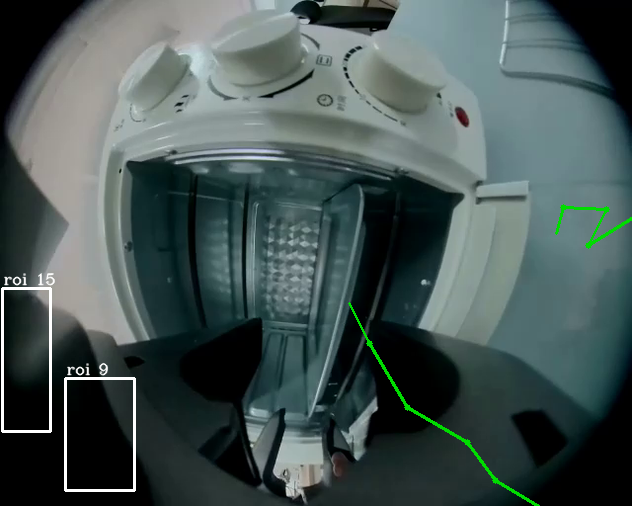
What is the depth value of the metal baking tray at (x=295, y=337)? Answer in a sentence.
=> The depth of the metal baking tray at (x=295, y=337) is 32.0 cm.
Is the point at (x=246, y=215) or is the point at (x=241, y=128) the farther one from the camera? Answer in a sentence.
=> For the point at (x=246, y=215) versus the point at (x=241, y=128), the deeper object is the point at (x=246, y=215).
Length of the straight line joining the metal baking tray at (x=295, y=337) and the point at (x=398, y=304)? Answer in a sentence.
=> Measured in 3D, the distance from the metal baking tray at (x=295, y=337) to the point at (x=398, y=304) is 28.1 cm.
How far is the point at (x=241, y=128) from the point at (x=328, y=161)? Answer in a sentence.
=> The actual distance between the point at (x=241, y=128) and the point at (x=328, y=161) is close to 4.3 cm.
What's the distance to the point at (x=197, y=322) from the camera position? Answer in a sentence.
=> The distance between the lens and the point at (x=197, y=322) is 13.5 cm.
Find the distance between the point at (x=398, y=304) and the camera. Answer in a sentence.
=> In camera coordinates, the point at (x=398, y=304) has a depth of 11.9 cm.
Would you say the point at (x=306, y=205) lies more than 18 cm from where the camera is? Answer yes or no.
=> Yes
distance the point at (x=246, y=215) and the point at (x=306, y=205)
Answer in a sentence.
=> The real-world distance between the point at (x=246, y=215) and the point at (x=306, y=205) is approximately 11.5 cm.
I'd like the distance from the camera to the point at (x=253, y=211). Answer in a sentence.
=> The point at (x=253, y=211) has a depth from the camera of 27.2 cm.
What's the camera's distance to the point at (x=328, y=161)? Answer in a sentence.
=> The distance between the lens and the point at (x=328, y=161) is 7.0 cm.
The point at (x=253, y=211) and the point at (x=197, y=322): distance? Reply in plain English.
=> Straight-line distance, the point at (x=253, y=211) to the point at (x=197, y=322): 21.0 cm.
